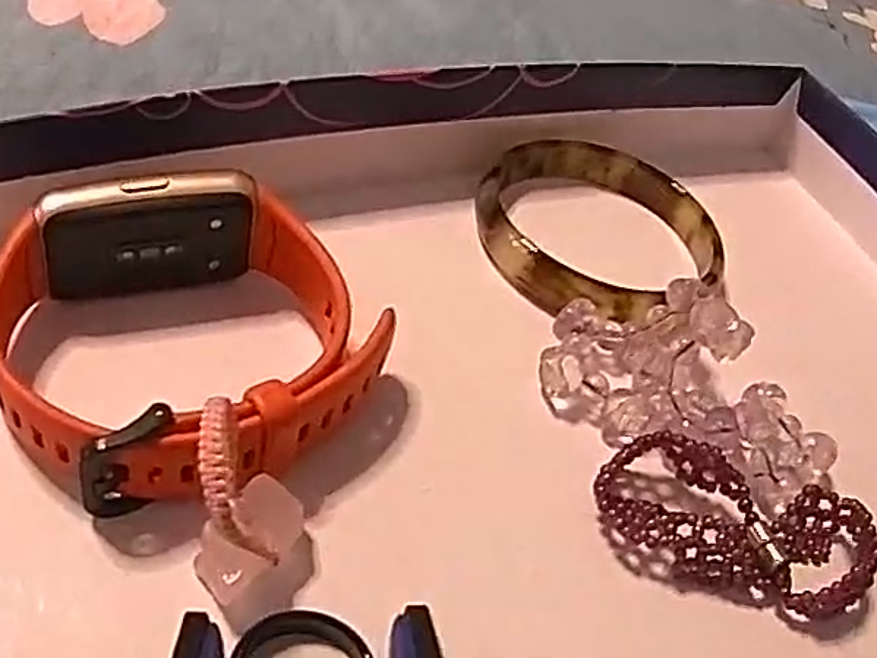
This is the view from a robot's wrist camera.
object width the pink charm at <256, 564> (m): 0.019
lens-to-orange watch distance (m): 0.166
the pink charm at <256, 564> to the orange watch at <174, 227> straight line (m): 0.067
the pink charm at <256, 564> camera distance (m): 0.135
